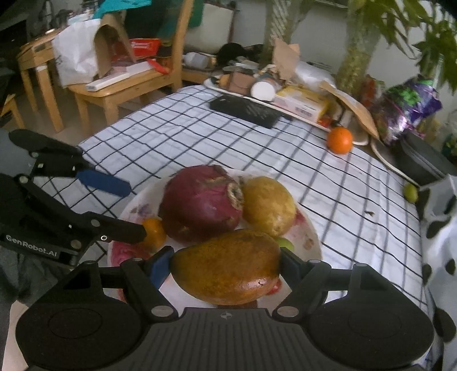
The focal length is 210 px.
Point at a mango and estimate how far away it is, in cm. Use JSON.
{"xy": [228, 267], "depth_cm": 11.2}
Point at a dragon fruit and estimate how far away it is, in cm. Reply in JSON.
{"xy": [203, 202], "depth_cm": 16.6}
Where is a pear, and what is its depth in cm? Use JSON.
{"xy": [268, 208], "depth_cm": 19.0}
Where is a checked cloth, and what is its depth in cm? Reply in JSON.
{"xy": [200, 137], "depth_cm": 35.1}
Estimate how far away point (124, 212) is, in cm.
19.8
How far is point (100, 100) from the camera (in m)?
0.595
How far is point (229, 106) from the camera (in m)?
0.415
